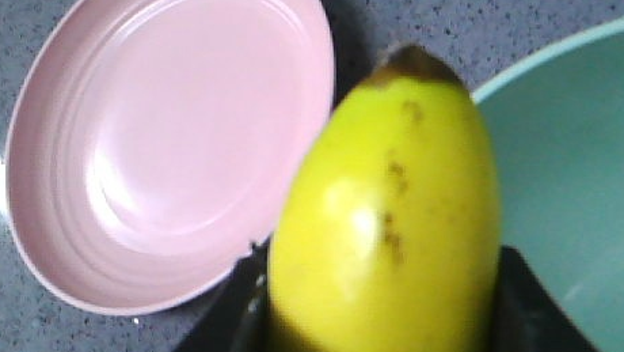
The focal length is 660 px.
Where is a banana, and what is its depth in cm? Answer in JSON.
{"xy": [385, 248], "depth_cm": 8.7}
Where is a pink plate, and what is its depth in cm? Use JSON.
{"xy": [174, 105], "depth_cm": 36.1}
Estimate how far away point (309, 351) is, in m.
0.088
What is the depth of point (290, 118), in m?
0.322
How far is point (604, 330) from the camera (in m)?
0.230
